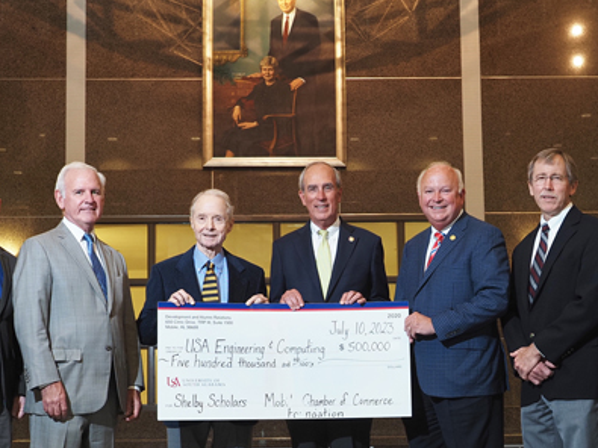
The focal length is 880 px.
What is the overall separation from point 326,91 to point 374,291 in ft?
12.7

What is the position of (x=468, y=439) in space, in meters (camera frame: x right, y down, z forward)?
(0.70, 0.90, 3.66)

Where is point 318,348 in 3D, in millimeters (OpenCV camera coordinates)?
(85, 538, 3785)

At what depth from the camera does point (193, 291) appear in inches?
153

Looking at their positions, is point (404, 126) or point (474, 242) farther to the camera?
point (404, 126)

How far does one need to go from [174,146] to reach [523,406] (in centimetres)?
447

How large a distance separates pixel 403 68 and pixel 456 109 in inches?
22.8

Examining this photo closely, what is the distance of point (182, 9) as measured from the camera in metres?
7.66

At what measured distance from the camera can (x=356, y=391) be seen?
12.2 feet

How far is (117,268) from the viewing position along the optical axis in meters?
3.87

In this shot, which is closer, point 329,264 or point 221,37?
point 329,264

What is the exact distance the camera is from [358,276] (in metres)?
3.98

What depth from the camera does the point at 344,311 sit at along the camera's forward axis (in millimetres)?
3772

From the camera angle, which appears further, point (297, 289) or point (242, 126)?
point (242, 126)

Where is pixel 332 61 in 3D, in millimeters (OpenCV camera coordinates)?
(287, -1405, 7666)

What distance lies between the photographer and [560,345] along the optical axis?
3.58 m

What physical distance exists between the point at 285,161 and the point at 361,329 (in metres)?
3.89

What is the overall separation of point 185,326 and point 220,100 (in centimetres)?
417

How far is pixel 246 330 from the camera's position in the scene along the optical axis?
3761mm

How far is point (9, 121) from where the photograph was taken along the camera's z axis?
24.4 ft

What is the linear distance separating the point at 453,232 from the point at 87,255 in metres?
1.58
